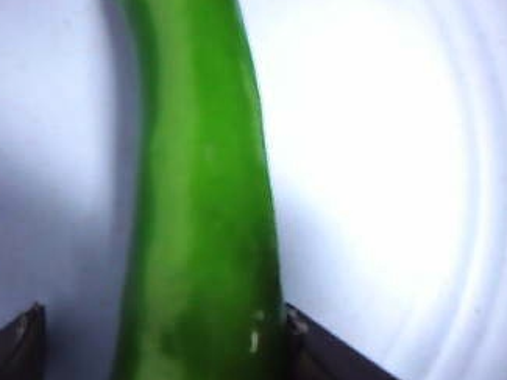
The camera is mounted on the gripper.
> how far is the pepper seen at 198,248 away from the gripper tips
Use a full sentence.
The pepper seen at 198,248 is located 0.9 inches from the end effector's fingertips.
